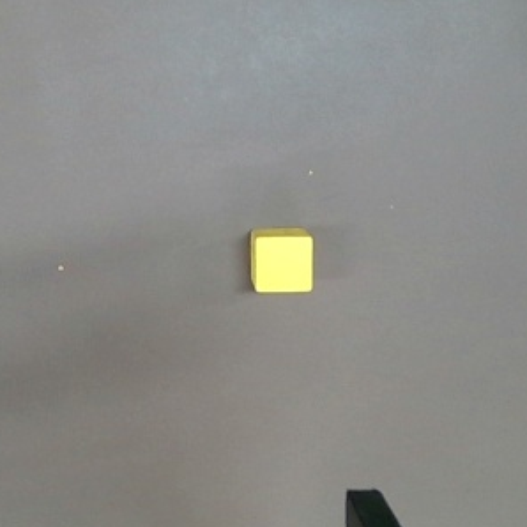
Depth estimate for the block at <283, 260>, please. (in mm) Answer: 595
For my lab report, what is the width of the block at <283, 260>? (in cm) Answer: 5.5
